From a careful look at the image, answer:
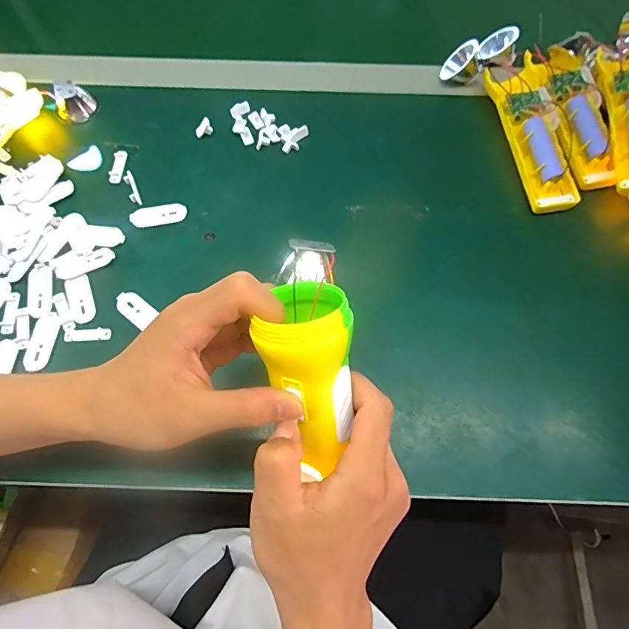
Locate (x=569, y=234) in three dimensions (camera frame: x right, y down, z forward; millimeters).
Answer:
(237, -74, 398)

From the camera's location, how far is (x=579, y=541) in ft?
2.939

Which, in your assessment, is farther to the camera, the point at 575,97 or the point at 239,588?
the point at 575,97

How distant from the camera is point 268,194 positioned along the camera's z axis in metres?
0.415

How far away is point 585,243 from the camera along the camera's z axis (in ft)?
1.313

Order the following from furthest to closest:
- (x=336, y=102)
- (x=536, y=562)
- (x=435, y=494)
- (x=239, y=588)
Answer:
(x=536, y=562) → (x=336, y=102) → (x=239, y=588) → (x=435, y=494)

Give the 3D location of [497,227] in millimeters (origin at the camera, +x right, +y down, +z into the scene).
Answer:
(169, -80, 396)

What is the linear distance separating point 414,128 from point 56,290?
1.219ft

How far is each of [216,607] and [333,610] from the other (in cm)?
19.0

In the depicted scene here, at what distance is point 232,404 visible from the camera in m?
0.217

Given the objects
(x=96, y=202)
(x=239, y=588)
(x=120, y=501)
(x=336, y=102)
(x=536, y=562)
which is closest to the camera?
(x=239, y=588)

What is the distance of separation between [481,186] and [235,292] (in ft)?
1.012

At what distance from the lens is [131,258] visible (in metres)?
0.385

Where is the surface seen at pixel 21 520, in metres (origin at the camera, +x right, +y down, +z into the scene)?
(-0.491, 0.346, 0.720)

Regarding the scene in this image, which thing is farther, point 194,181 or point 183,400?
point 194,181

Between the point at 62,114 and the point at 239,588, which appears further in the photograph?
the point at 62,114

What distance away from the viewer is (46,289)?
0.372m

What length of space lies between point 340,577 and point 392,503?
4.4 centimetres

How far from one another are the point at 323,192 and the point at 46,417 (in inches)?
11.60

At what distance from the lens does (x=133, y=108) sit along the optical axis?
0.447 metres

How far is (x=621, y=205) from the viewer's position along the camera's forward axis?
1.351ft

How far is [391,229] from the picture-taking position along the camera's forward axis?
40.2cm

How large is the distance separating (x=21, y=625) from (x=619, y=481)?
414 millimetres
